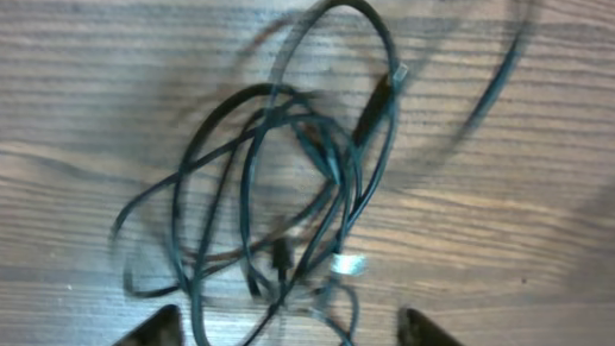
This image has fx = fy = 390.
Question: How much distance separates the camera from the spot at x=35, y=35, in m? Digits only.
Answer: 0.185

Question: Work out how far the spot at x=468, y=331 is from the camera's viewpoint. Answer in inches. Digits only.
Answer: 11.9

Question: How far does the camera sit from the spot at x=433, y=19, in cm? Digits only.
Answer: 22.7

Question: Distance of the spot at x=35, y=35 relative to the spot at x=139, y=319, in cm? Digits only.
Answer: 17.0

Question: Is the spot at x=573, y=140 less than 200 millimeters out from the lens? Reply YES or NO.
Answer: NO

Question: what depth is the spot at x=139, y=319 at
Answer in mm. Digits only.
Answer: 237

